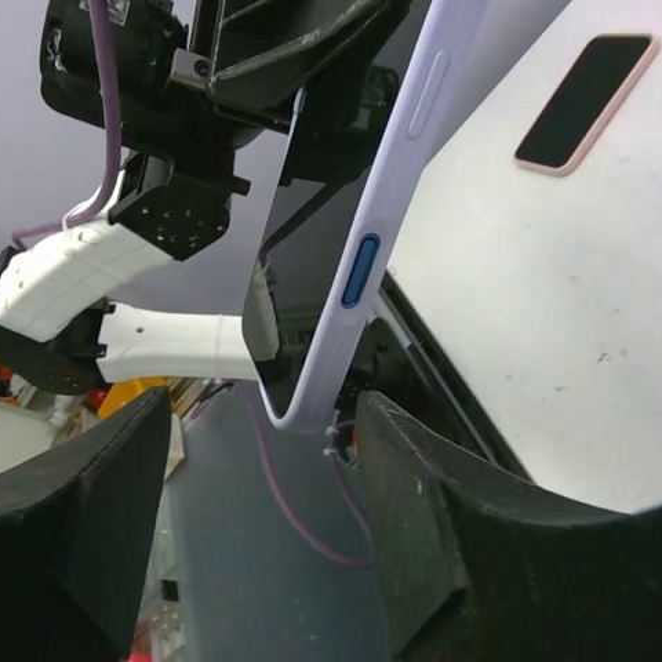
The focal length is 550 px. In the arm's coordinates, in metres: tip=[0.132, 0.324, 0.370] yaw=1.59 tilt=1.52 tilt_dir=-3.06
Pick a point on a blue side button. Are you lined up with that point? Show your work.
Blue side button: pixel (362, 269)
Spot straight below the gripper: (284, 405)
Offset right in the image ≈ 0.042 m
Offset up in the image ≈ 0.014 m
Image right, in the arm's axes = (cos(yaw), sin(yaw)) = (cos(1.59), sin(1.59)) = (-0.019, 1.000)
Image up, in the arm's axes = (-sin(yaw), cos(yaw)) = (-1.000, -0.019)
Move = offset right × image right + offset up × image up = 0.042 × (-0.019, 1.000) + 0.014 × (-1.000, -0.019) = (-0.015, 0.042) m
Target = tip + move = (0.132, 0.324) + (-0.015, 0.042) = (0.117, 0.366) m
Length of the move = √((-0.015)² + 0.042²) = 0.045 m
Lined up (within 0.02 m)? 0.045 ≥ 0.02, so no
